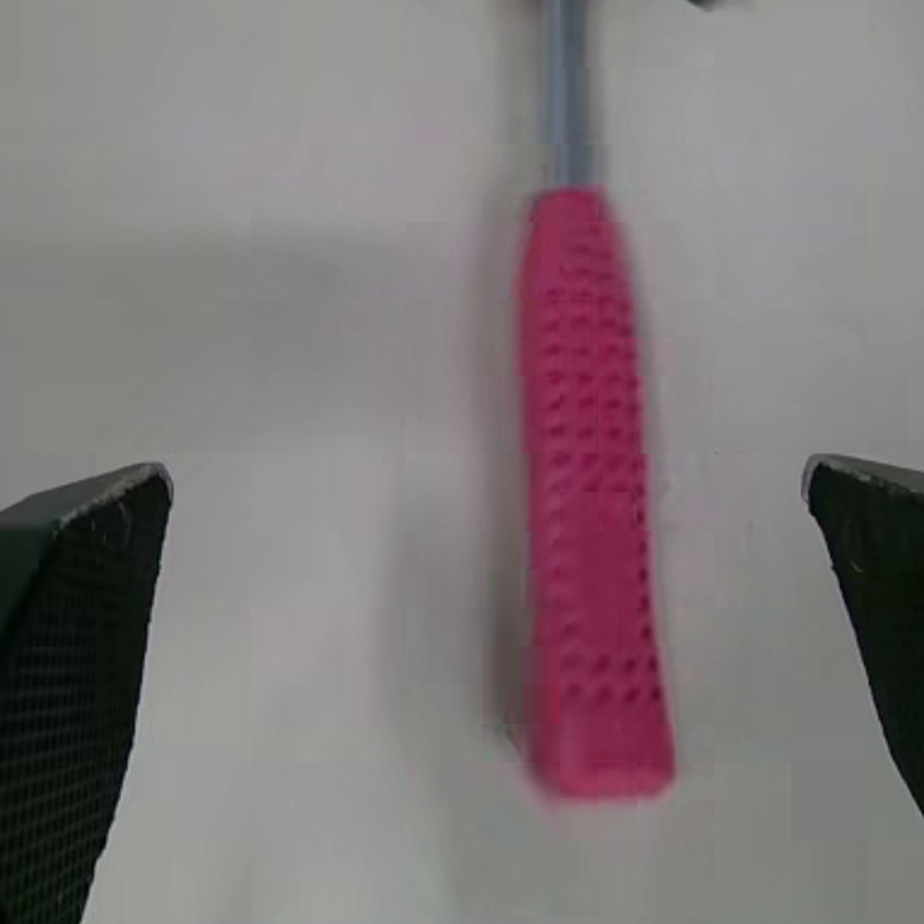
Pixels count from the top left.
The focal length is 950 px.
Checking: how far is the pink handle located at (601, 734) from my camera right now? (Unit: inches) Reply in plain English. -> Relative to the camera, the pink handle located at (601, 734) sits at a depth of 5.8 in.
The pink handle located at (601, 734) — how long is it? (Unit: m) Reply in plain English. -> Measured along its longest side, the pink handle located at (601, 734) is about 0.104 m.
